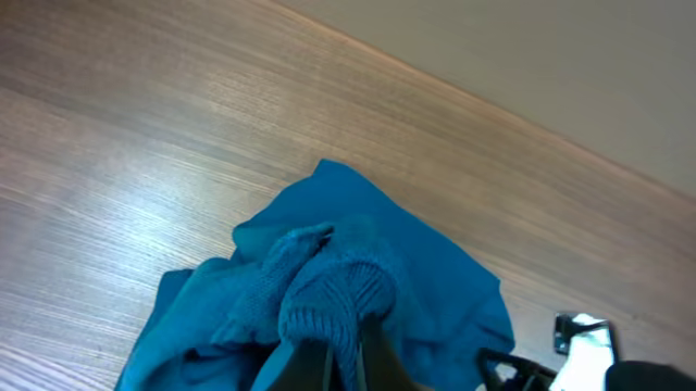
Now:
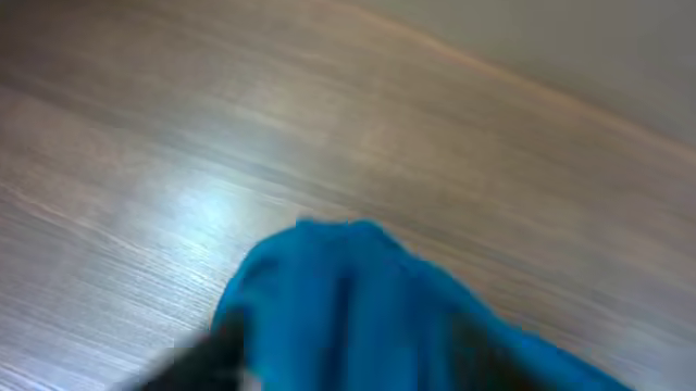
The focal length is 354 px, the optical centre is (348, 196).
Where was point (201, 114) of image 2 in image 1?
[157, 101]
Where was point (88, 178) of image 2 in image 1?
[45, 157]
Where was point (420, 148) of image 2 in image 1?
[354, 134]
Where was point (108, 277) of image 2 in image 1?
[69, 247]
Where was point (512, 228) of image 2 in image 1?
[430, 199]
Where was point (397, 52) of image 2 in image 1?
[334, 53]
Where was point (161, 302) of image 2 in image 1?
[123, 268]
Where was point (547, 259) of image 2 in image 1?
[458, 223]
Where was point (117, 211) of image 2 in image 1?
[77, 187]
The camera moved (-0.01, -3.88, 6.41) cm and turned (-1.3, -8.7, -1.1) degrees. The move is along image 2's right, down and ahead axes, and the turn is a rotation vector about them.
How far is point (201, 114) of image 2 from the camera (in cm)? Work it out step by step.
Same point in image 1: (157, 101)
Lens distortion: small
Without the rotation = (157, 101) rotated by (1.3, 8.7, 1.1) degrees = (222, 96)
Parallax in x = 222 - 201 = 21 px
Pixels from centre = 222 - 348 = -126 px
Depth = (focal length · move right - pixels from centre · move ahead) / parallax = (354 · (-0.01) - (-126) · 6.41) / 21 = (-3.54 - (-807.66)) / 21 = 804.12 / 21 = 38.3 cm
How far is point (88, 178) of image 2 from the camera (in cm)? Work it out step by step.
Same point in image 1: (45, 157)
Lens distortion: small
Without the rotation = (45, 157) rotated by (1.3, 8.7, 1.1) degrees = (128, 149)
Parallax in x = 128 - 88 = 40 px
Pixels from centre = 128 - 348 = -220 px
Depth = (focal length · move right - pixels from centre · move ahead) / parallax = (354 · (-0.01) - (-220) · 6.41) / 40 = (-3.54 - (-1410.2)) / 40 = 1406.66 / 40 = 35.2 cm
